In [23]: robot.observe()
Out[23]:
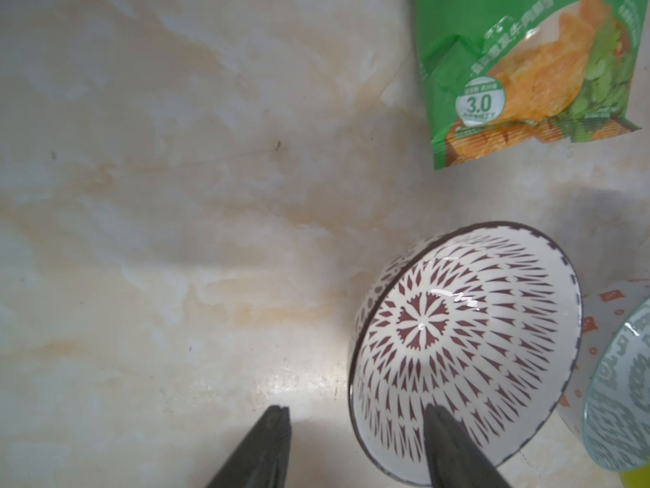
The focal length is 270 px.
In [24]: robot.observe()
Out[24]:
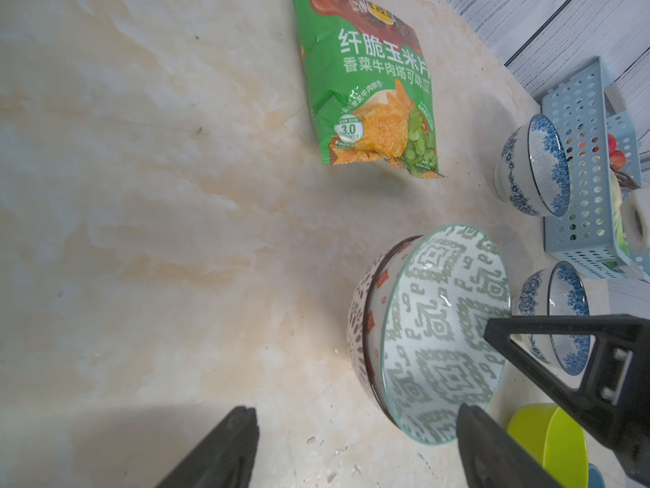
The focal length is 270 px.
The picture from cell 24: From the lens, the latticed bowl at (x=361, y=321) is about 13.8 centimetres away.
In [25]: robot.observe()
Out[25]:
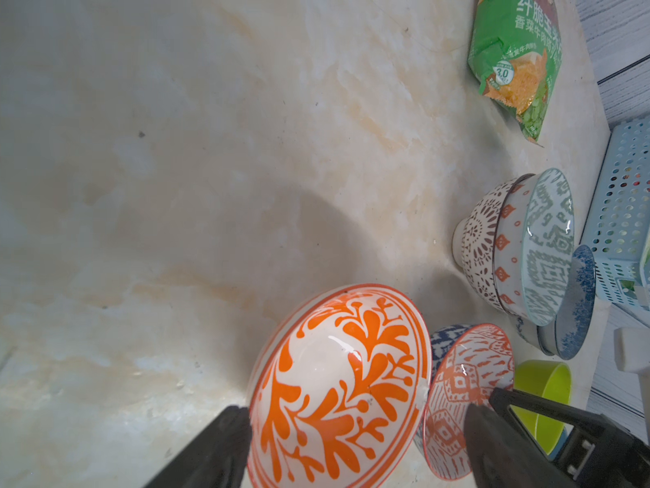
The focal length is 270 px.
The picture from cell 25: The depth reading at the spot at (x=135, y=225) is 13.5 centimetres.
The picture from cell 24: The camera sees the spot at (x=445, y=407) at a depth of 16.0 centimetres.
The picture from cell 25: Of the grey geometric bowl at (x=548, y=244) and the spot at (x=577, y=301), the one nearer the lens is the grey geometric bowl at (x=548, y=244).
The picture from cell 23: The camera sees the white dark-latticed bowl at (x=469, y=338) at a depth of 14.6 centimetres.
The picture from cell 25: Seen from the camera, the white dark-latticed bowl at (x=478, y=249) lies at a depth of 20.6 centimetres.
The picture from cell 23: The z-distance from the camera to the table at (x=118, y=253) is 12.7 centimetres.
